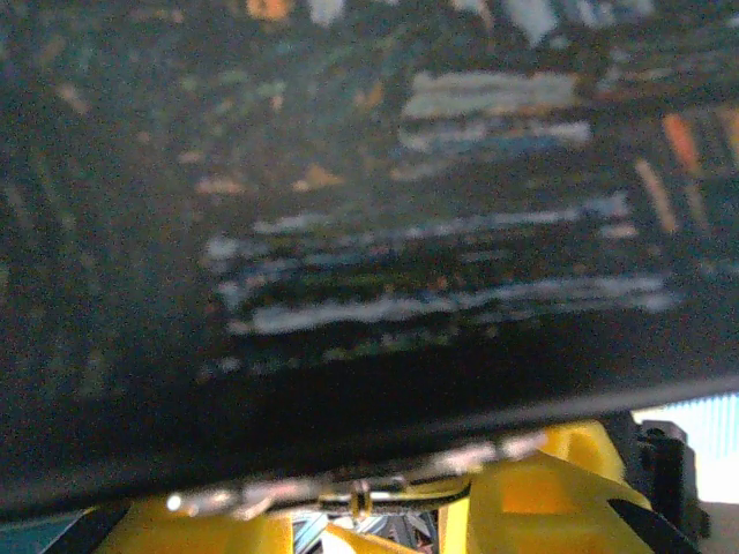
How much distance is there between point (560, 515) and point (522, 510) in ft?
0.033

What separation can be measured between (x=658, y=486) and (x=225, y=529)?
0.120m

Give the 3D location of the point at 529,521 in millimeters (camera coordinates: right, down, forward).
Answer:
(22, 31, 58)

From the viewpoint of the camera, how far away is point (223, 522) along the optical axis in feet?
0.189

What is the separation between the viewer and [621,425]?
0.116 meters

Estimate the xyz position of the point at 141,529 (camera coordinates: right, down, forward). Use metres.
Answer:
(-0.028, 0.032, 0.057)

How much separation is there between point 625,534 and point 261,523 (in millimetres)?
46

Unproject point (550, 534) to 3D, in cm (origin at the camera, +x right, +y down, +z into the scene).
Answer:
(2.4, 3.3, 5.7)

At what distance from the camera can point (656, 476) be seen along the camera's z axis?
0.405 ft

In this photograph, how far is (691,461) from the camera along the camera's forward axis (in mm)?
126

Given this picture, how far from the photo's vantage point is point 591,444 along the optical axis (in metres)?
0.112

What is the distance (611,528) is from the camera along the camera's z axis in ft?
0.184

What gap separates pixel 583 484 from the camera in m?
0.066

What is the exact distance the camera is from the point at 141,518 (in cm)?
5.9

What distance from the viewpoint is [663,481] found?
0.122 m
